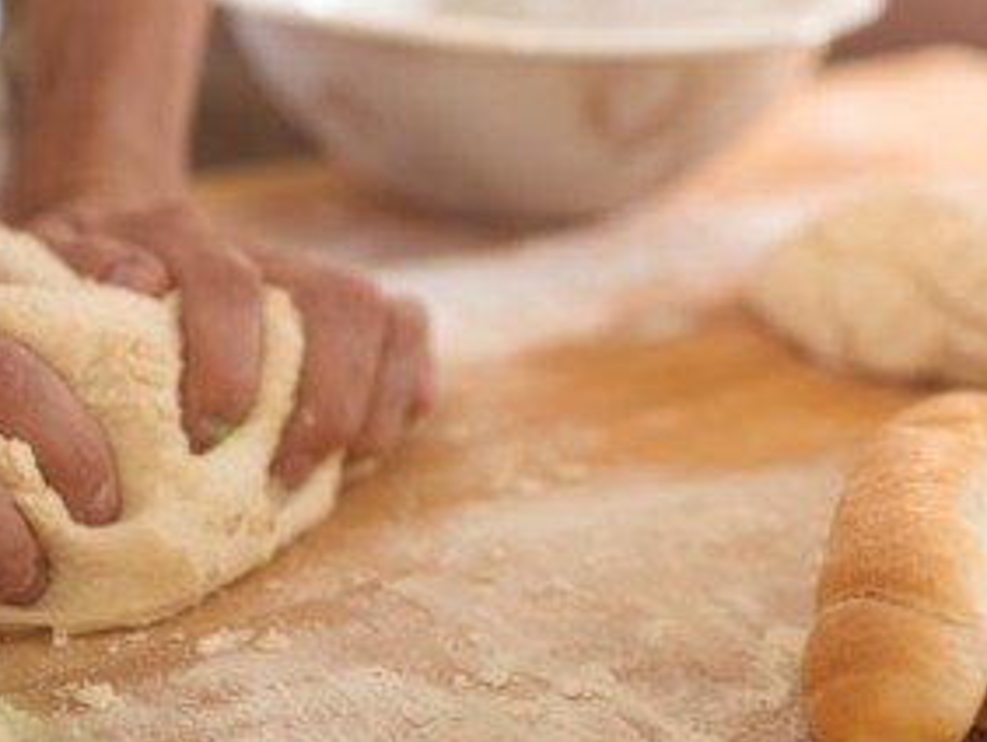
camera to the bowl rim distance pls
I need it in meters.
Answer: 1.049 m
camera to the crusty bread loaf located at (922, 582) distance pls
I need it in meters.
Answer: 0.742 m
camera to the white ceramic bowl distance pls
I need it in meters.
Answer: 1.045 m
